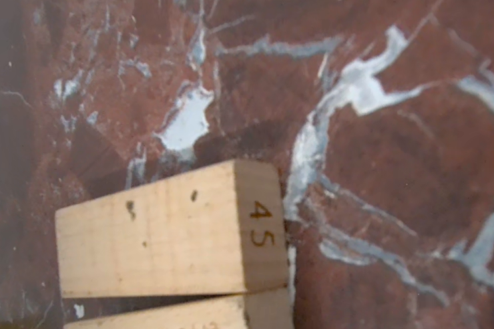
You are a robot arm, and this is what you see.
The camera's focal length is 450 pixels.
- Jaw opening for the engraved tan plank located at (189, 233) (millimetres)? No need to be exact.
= 24
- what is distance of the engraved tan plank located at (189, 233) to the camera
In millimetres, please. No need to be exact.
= 97
